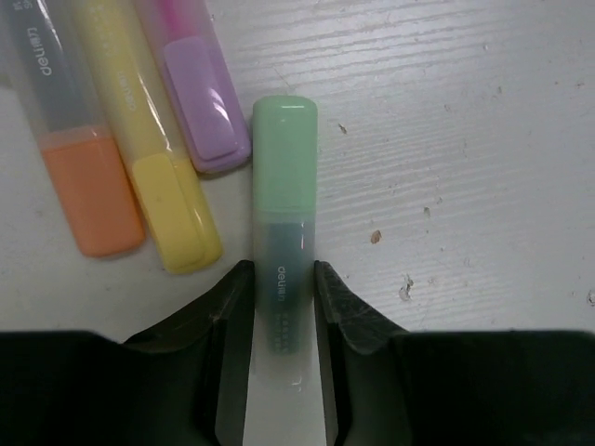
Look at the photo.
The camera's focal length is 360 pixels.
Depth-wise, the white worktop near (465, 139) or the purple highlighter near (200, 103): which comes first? The purple highlighter.
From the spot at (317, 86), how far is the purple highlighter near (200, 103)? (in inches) 1.8 in.
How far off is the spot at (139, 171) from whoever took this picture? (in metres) 0.128 m.
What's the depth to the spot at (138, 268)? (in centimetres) 14.7 cm.
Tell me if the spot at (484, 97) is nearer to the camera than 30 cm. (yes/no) Yes.
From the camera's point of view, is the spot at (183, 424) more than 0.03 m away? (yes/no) Yes.
